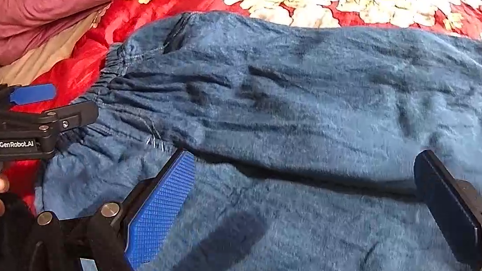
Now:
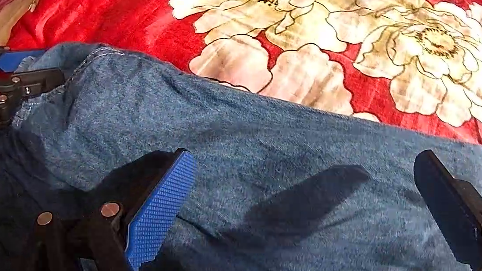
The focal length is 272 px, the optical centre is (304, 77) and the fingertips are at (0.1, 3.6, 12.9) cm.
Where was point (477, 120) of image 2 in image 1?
[419, 24]
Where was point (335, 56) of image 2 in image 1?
[325, 6]
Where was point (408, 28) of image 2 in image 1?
out of view
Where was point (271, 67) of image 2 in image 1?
[291, 15]
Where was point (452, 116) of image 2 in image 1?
[401, 23]
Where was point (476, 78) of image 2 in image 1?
[415, 5]
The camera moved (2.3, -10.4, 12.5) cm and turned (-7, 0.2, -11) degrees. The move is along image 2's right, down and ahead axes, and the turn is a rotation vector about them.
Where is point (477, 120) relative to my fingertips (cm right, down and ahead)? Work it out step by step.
Match in image 1: (419, 24)
Lens distortion: too large to triangulate
Estimated depth ~ 16.7 cm
Right of the camera ~ 12.6 cm
Down from the camera ~ 3.1 cm
From the fingertips = (right, down, depth) - fingertips = (12.6, 3.1, 16.7) - (0.1, 3.6, 12.9) = (12.5, -0.5, 3.8) cm
Between the fingers? no
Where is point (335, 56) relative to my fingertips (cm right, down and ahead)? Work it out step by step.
Match in image 1: (325, 6)
Lens distortion: small
Without the rotation = (325, 6) rotated by (7, -0.2, 11) degrees = (342, -25)
Shift in y = -25 - 56 = -81 px
Pixels from centre = -25 - 77 = -102 px
Depth = (focal length * move down - pixels from centre * move ahead) / shift = (272 * (-10.4) - (-102) * 12.5) / (-81) = (-2828.8 - (-1275)) / (-81) = -1553.8 / (-81) = 19.2 cm
Right of the camera = (x - centre x) * depth / focal length = (335 - 304) * 19.2 / 272 = 2.2 cm
Down from the camera = (y - centre y) * depth / focal length = (56 - 77) * 19.2 / 272 = -1.5 cm
From the fingertips = (right, down, depth) - fingertips = (2.2, -1.5, 19.2) - (0.1, 3.6, 12.9) = (2.1, -5.1, 6.3) cm
Between the fingers? no
